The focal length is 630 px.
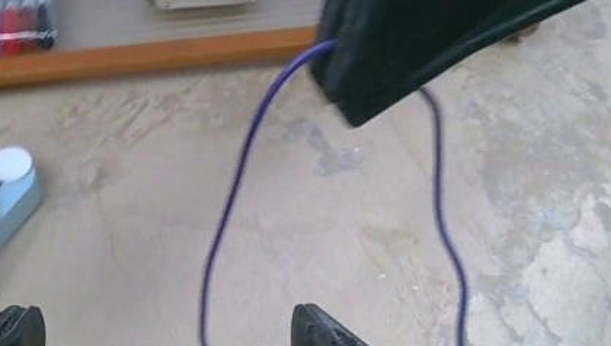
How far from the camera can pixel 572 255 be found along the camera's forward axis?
399 millimetres

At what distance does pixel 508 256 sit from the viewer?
39.2 cm

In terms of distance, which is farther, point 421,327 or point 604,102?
point 604,102

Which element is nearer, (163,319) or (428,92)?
(163,319)

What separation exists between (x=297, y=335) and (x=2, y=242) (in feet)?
0.88

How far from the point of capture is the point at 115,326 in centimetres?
32.6

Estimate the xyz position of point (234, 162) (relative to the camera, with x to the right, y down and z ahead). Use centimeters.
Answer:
(-4.7, -0.7, 41.1)

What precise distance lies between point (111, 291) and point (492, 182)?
251mm

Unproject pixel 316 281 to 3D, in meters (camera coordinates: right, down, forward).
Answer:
(0.005, 0.062, 0.363)

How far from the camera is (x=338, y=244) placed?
38.1cm

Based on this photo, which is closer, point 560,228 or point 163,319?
point 163,319

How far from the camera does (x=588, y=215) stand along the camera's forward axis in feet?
1.38

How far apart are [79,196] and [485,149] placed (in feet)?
0.89

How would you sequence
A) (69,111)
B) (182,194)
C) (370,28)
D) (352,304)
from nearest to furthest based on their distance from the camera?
(370,28), (352,304), (182,194), (69,111)

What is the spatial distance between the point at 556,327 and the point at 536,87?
0.19m

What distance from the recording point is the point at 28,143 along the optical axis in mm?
399

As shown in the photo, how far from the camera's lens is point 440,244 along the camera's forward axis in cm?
39.1

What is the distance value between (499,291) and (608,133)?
6.40 inches

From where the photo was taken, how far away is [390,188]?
41.4 centimetres

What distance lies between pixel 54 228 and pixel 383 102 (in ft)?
0.94

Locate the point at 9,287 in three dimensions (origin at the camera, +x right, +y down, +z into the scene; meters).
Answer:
(-0.168, 0.065, 0.331)

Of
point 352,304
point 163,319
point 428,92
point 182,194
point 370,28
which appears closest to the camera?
point 370,28

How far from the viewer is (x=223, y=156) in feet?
1.36
